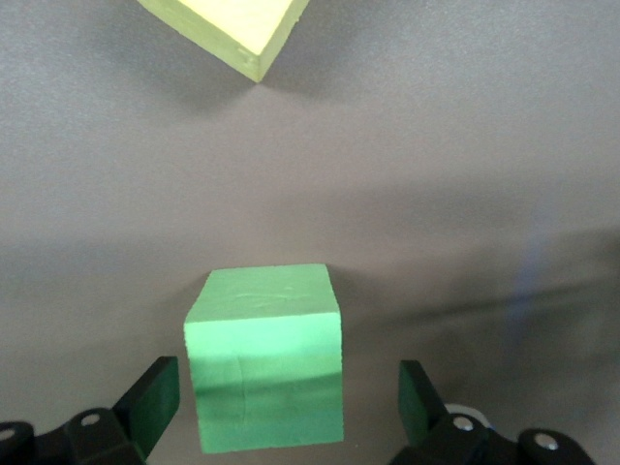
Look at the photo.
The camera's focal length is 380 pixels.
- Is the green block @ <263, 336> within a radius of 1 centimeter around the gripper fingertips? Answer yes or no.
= no
